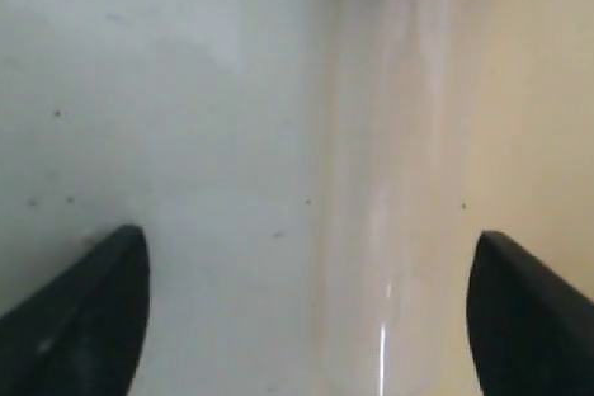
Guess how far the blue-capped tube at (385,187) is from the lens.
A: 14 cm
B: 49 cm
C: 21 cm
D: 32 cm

A

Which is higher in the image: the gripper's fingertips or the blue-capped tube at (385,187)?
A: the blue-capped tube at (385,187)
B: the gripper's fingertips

A

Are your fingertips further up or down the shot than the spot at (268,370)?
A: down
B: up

B

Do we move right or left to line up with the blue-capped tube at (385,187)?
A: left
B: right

B

